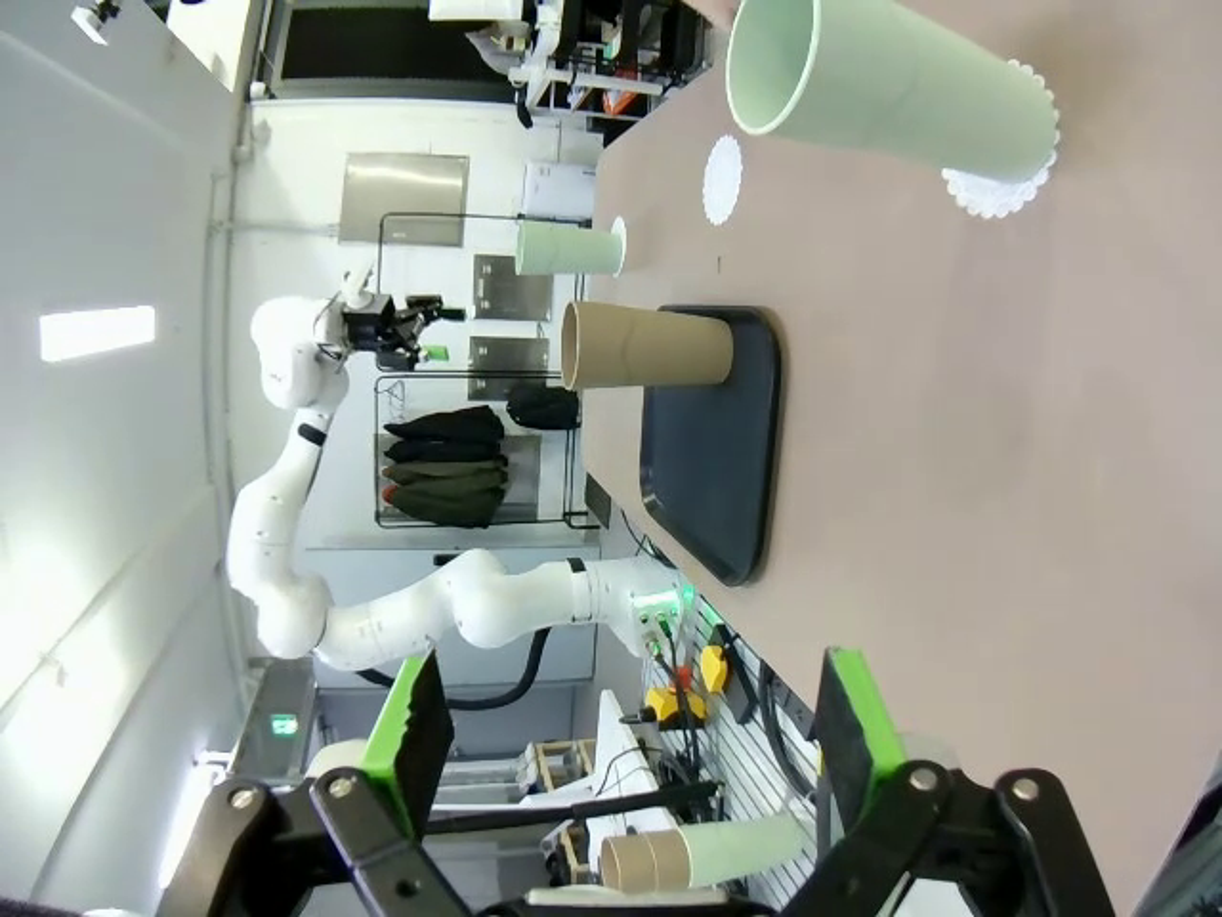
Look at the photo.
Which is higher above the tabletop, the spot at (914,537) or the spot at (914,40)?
spot at (914,40)
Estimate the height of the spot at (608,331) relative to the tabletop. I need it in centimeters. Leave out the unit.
13.1
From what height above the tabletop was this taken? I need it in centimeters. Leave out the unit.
29.6
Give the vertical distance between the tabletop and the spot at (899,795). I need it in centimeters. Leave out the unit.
23.1
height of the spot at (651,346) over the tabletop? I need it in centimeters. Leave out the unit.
9.0
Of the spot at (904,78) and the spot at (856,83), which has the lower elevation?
spot at (904,78)
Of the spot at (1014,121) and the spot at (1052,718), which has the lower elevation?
spot at (1052,718)
